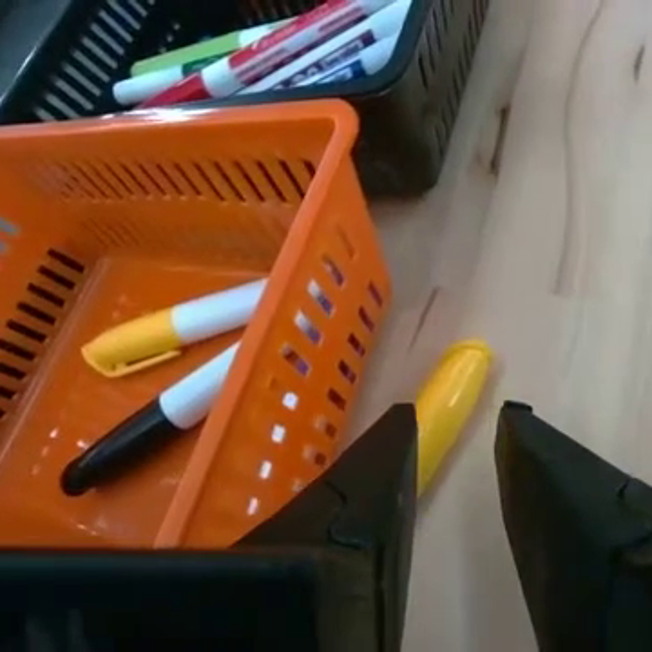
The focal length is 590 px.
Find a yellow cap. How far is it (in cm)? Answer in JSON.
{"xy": [448, 397], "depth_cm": 13.4}
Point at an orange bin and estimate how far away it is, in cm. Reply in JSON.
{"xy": [82, 223], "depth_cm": 20.2}
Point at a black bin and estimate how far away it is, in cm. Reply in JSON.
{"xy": [109, 33], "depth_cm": 22.0}
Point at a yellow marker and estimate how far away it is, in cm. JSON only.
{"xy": [145, 341], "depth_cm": 17.5}
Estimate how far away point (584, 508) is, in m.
0.07
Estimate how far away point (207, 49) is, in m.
0.21
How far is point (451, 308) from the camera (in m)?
0.15
